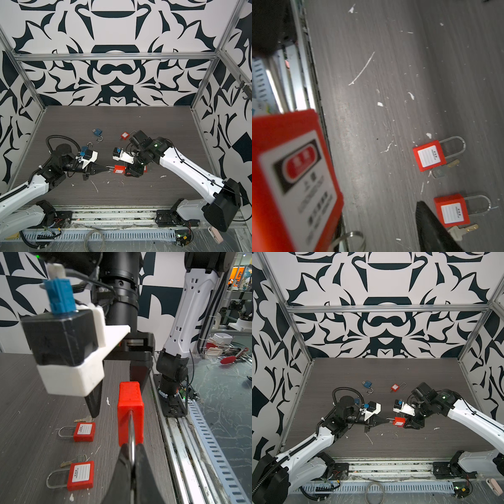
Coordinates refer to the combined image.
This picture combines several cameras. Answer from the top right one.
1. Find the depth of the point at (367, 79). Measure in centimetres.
Roughly 27.7 centimetres
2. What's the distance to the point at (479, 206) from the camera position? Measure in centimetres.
Roughly 23.5 centimetres
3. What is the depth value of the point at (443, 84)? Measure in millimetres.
Roughly 253 millimetres
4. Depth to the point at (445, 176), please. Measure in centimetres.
Roughly 24.6 centimetres
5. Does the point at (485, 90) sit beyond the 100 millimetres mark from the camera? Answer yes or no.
Yes
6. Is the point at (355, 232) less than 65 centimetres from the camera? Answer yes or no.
Yes
